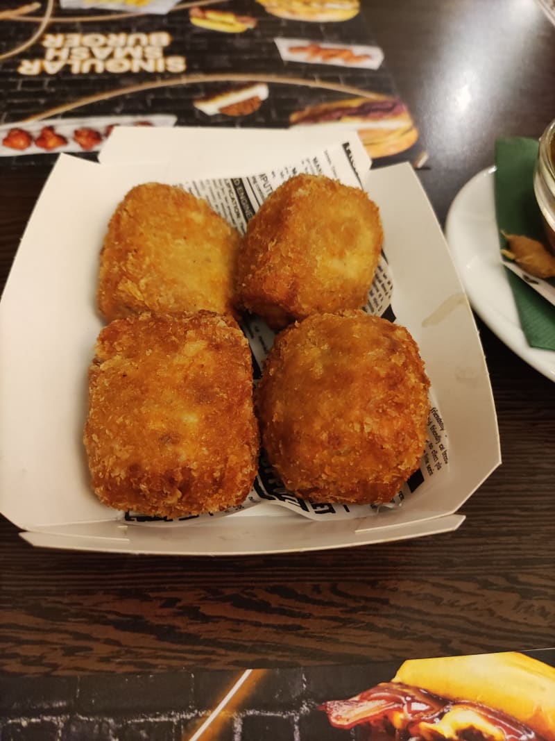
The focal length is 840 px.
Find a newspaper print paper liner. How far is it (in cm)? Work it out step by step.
Pixel: (261, 344)
Endpoints: (275, 169), (331, 517)
Size in the image = sqrt((331 - 275)^2 + (517 - 169)^2) = 352 px
Real size ≈ 10.7 cm
Depth = focal length * real size / size in the image = 840 * 10.7 / 352 = 25.5 cm
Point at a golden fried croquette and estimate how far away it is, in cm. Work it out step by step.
Pixel: (171, 415)
Endpoints: (171, 516), (173, 316)
Size in the image = sqrt((173 - 171)^2 + (516 - 316)^2) = 200 px
Real size ≈ 5.1 cm
Depth = focal length * real size / size in the image = 840 * 5.1 / 200 = 21.4 cm
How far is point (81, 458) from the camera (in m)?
0.218
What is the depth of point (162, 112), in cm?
31.4
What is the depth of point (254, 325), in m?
0.261
